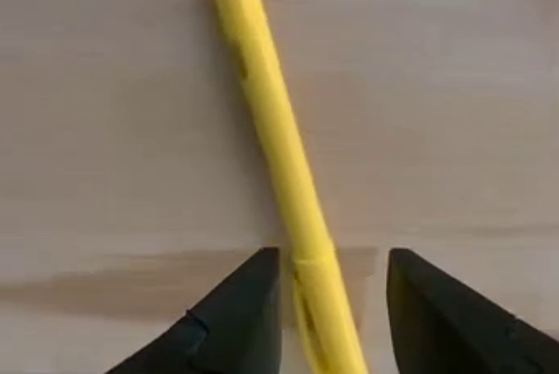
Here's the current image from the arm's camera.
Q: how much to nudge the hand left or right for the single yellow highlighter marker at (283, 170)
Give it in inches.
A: Left by 0.5 inches.
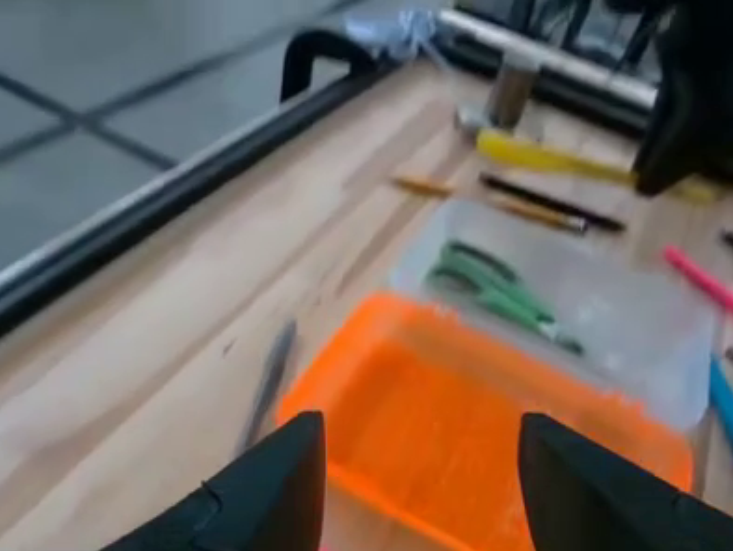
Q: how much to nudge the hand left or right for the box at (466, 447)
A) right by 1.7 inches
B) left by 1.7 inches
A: A) right by 1.7 inches
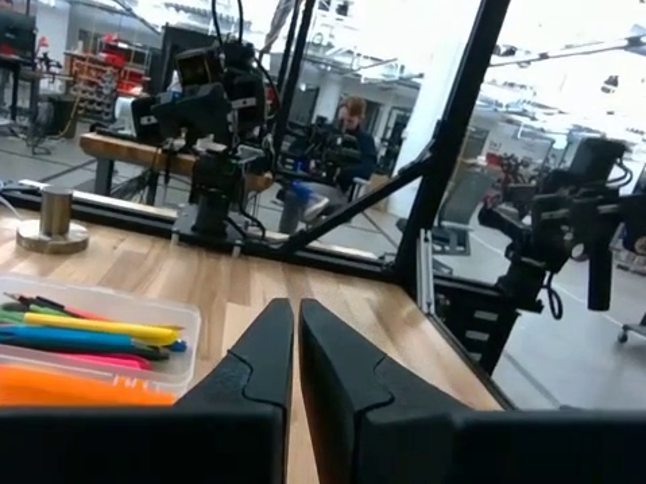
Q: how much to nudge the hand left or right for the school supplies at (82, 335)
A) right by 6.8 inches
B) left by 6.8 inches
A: B) left by 6.8 inches
